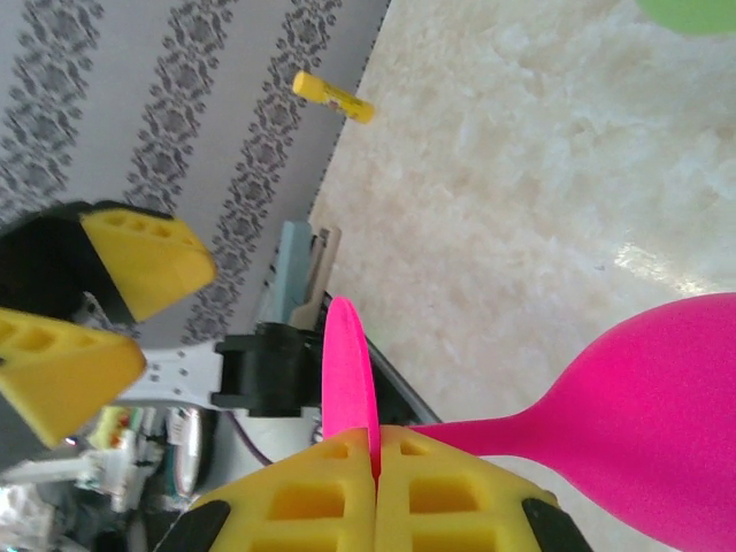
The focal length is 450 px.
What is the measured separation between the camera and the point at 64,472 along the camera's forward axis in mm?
1144

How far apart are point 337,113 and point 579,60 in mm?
423

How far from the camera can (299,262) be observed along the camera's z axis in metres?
0.57

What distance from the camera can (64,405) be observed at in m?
0.14

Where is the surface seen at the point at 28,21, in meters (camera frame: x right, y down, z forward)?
(-0.373, -0.285, 0.492)

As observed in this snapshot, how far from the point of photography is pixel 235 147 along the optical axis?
653mm

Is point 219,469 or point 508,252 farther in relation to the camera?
point 219,469

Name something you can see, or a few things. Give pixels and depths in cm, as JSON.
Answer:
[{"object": "bowl", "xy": [668, 396], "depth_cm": 11.0}]

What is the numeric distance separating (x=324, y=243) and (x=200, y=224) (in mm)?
216

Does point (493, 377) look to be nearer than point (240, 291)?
Yes

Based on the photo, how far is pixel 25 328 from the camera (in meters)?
0.14

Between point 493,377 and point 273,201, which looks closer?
point 493,377

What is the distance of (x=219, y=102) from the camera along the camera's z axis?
617 millimetres

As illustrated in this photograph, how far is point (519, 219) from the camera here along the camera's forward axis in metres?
0.37

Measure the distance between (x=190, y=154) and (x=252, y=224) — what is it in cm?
13.9

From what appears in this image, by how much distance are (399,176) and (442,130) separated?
71 millimetres

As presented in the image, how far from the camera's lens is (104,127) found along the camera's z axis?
567 millimetres

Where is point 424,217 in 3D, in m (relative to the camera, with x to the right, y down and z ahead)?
(0.058, -0.064, 0.462)
